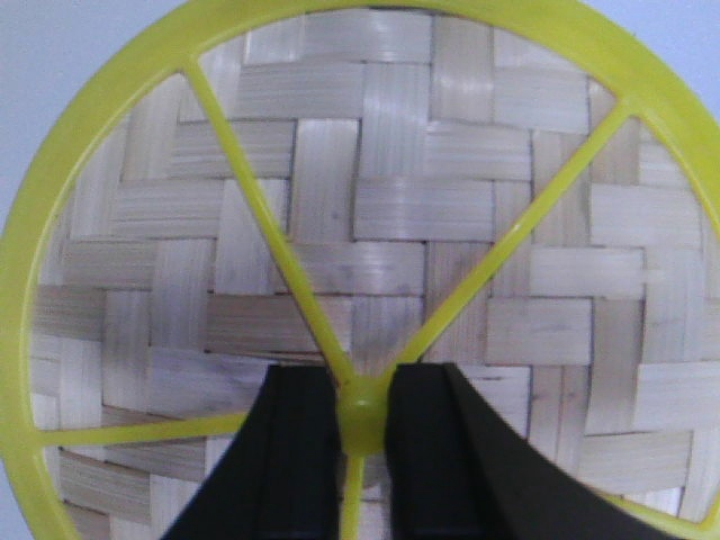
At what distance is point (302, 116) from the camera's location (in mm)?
134

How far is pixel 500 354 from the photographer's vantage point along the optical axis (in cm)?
12.7

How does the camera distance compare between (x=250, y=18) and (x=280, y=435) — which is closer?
(x=280, y=435)

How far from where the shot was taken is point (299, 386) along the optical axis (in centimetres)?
10.3

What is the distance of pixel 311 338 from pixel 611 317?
0.225ft

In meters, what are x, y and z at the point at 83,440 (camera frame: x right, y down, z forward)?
(-0.065, 0.043, 0.132)

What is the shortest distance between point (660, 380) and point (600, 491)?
1.12 inches

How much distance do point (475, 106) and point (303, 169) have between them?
0.147 feet

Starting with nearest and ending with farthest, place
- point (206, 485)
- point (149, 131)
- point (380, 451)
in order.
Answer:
point (206, 485) < point (380, 451) < point (149, 131)

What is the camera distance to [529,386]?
126 mm

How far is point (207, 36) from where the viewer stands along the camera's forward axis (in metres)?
0.141

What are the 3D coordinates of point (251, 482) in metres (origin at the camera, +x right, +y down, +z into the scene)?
(-0.015, 0.032, 0.080)

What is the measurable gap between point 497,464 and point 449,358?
49 mm

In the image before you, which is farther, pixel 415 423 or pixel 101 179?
pixel 101 179

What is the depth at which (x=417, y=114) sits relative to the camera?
134mm

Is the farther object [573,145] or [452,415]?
[573,145]

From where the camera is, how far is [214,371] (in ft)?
0.418

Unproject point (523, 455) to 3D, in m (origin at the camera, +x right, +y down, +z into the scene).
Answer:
(0.024, 0.029, 0.081)

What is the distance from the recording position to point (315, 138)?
0.436 ft

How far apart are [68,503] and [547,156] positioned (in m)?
0.141

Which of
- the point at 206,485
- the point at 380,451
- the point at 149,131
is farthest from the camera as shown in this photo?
the point at 149,131

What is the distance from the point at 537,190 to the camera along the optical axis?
0.434 feet

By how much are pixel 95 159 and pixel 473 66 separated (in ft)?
0.317
